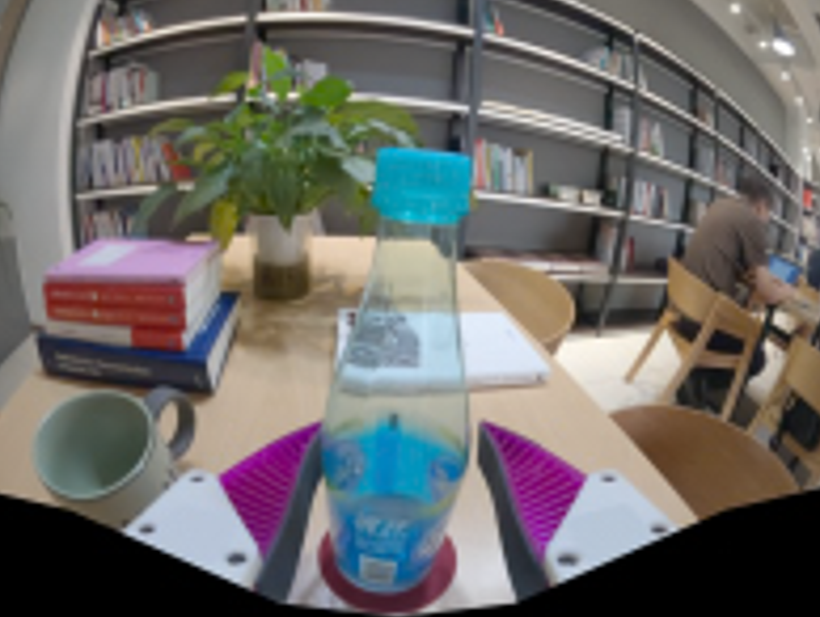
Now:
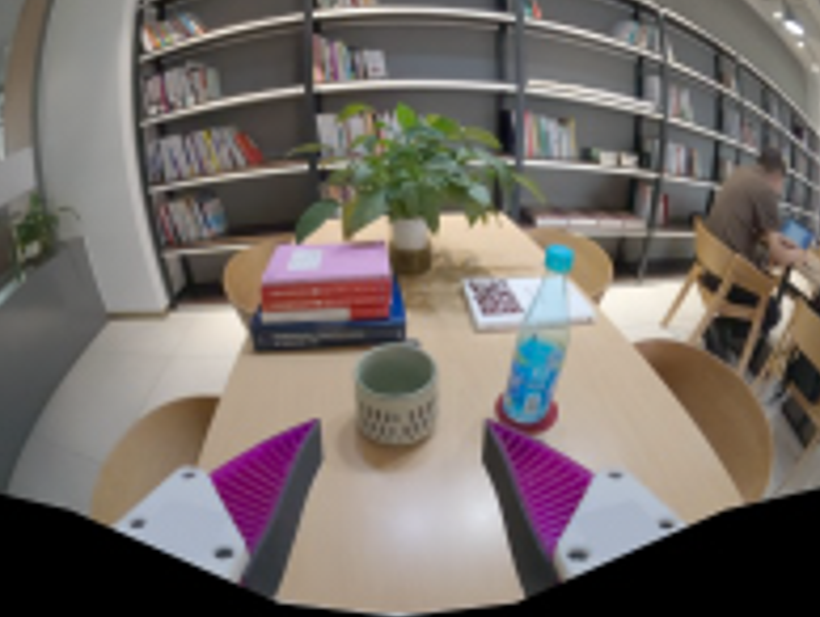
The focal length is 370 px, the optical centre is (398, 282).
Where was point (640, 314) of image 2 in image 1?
[601, 369]
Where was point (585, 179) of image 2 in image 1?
[541, 217]
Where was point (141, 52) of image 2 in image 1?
[92, 48]
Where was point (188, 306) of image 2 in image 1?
hidden
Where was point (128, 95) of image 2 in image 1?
[72, 91]
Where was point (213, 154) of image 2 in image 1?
[140, 163]
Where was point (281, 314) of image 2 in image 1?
[62, 325]
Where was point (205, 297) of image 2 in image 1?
hidden
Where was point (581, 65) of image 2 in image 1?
[544, 93]
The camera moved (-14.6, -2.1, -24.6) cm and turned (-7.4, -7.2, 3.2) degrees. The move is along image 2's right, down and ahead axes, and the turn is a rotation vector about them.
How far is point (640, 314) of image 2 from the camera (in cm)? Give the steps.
In image 1: (601, 369)
Lens distortion: too large to triangulate
Depth ≈ 197.3 cm
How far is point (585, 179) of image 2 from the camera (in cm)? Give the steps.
In image 1: (541, 217)
Lens distortion: too large to triangulate
Depth ≈ 221.4 cm
